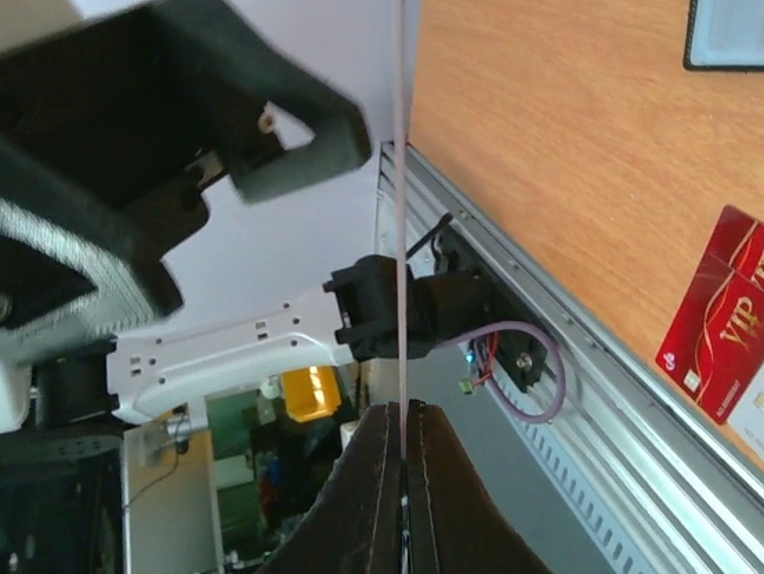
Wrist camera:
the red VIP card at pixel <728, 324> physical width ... 5.1 centimeters
